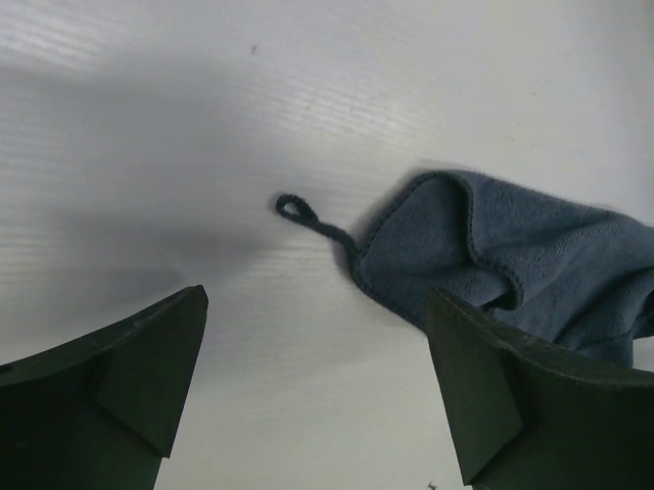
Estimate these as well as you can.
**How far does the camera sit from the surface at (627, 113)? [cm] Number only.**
24

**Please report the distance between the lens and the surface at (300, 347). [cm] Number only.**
19

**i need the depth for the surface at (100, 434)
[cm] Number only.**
8

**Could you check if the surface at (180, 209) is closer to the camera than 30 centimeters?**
yes

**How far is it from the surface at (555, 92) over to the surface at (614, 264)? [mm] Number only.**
148

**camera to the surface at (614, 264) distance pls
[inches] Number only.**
11

